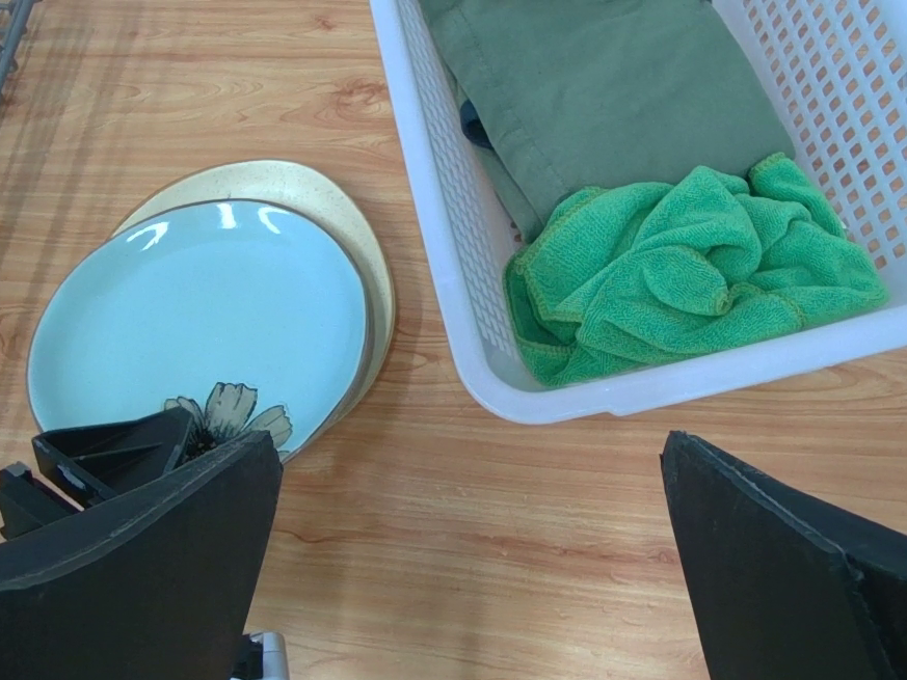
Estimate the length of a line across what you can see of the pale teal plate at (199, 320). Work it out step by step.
Actual size ≈ 19.7 cm
Opposite edges: (48, 306), (367, 335)
Size in the image = √((367 − 48)² + (335 − 306)²) = 320 px
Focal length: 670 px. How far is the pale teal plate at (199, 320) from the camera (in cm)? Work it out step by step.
Distance from the camera = focal length × actual size ÷ size in the image = 670 × 19.7 ÷ 320 = 41.2 cm
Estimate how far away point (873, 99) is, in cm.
35.4
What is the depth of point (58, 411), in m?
0.38
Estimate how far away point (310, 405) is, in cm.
38.4
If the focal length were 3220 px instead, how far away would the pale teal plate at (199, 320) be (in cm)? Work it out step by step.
Distance from the camera = focal length × actual size ÷ size in the image = 3220 × 19.7 ÷ 320 = 198.2 cm
